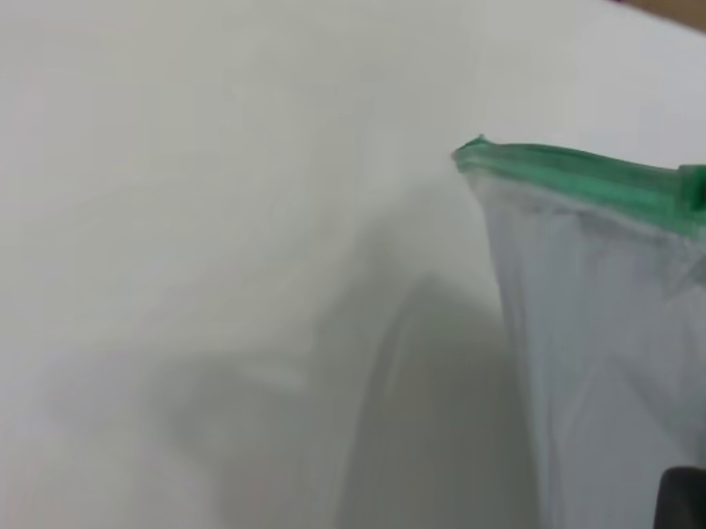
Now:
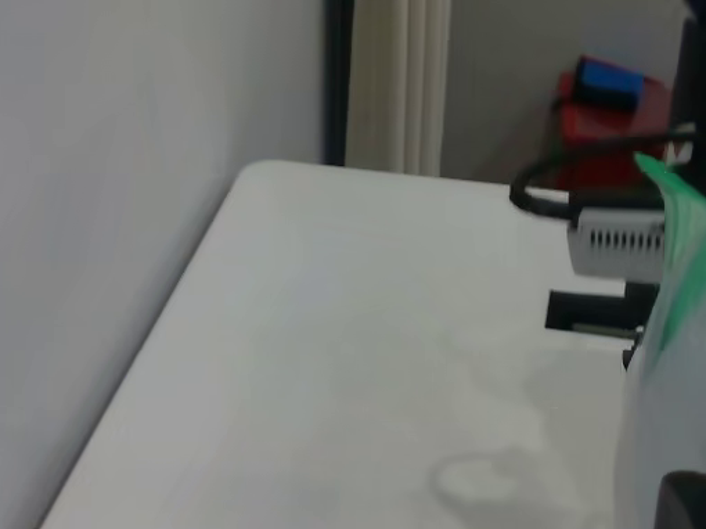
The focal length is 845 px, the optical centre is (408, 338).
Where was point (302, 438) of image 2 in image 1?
[9, 151]
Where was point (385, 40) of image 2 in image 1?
out of view
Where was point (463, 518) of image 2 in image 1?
[218, 281]
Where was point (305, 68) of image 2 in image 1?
out of view
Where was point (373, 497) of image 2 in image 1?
[100, 240]
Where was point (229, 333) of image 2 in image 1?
out of view
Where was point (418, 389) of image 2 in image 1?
[183, 116]
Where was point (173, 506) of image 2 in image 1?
out of view
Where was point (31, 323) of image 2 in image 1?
out of view
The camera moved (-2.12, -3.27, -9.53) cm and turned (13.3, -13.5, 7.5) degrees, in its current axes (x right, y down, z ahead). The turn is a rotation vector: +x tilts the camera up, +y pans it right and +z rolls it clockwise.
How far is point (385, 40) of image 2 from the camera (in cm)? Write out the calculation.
In image 1: out of view, so can't triangulate
Depth by eye ≈ 109.8 cm
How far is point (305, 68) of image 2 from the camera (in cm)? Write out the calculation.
In image 1: out of view, so can't triangulate
Depth by eye ≈ 95.4 cm
